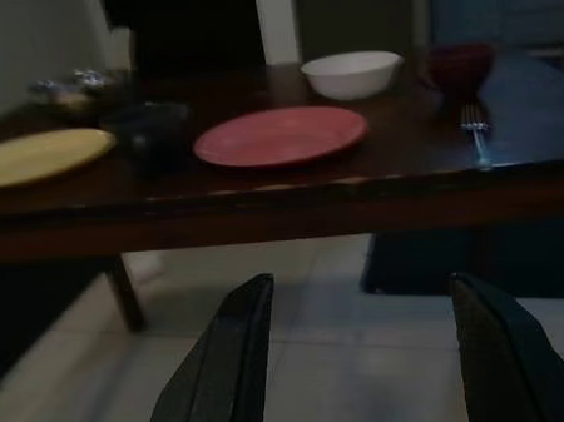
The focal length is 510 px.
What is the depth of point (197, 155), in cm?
60.6
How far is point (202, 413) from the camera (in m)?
0.071
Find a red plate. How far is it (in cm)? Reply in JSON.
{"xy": [290, 129], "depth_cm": 65.2}
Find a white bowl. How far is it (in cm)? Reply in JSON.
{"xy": [360, 73], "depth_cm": 70.8}
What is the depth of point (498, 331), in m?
0.085
